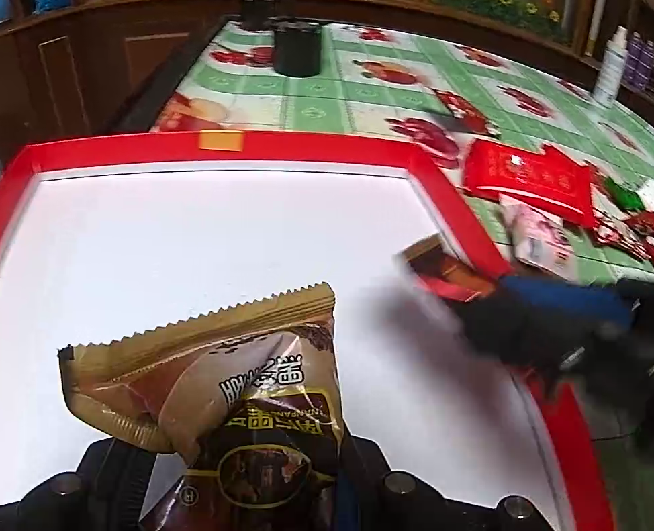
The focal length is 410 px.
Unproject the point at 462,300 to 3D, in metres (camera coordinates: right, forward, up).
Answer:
(0.043, 0.125, -0.010)

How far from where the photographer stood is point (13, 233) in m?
0.18

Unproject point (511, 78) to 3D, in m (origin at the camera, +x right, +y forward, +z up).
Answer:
(0.314, 0.576, 0.299)

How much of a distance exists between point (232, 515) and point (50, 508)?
38mm

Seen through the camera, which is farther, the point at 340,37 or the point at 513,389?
the point at 340,37

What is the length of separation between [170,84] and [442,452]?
0.37m

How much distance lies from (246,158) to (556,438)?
227 mm

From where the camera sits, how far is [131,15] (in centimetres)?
105.1

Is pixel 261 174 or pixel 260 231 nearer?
pixel 260 231

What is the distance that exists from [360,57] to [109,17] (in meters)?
1.04

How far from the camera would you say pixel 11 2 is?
2.926 ft

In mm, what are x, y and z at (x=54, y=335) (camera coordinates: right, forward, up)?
(-114, 146, -29)

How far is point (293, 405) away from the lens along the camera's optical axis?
92 mm

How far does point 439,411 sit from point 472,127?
11.55 inches

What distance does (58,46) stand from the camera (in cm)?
101.8

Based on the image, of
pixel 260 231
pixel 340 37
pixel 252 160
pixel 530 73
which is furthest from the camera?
pixel 530 73

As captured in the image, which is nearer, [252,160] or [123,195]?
[123,195]

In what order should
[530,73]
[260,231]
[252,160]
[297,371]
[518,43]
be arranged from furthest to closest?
[518,43] → [530,73] → [252,160] → [260,231] → [297,371]

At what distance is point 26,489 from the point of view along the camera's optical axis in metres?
0.10

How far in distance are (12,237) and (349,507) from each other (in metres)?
0.21

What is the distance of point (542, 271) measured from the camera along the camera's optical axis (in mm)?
224

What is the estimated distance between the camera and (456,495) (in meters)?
0.13

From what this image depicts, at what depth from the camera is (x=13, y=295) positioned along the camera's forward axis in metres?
0.15
